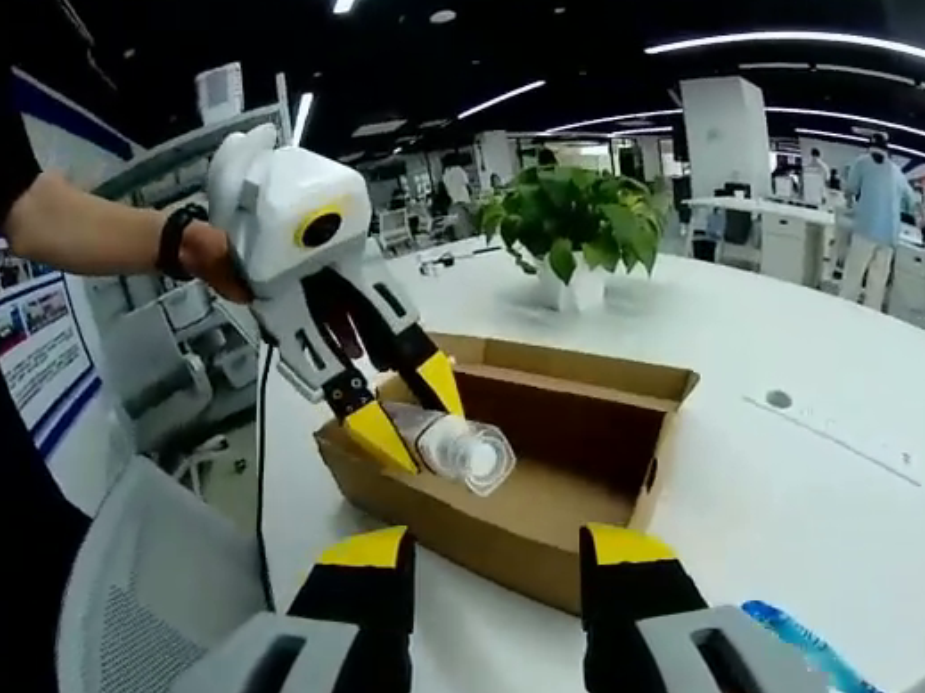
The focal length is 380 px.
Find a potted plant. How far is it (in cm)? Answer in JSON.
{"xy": [571, 225], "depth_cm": 62.0}
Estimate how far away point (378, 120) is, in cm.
464.8
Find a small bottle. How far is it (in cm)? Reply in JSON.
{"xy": [464, 451], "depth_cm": 16.3}
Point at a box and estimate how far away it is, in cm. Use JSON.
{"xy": [587, 421], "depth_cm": 34.1}
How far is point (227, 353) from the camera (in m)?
2.040
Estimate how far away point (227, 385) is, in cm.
206.6
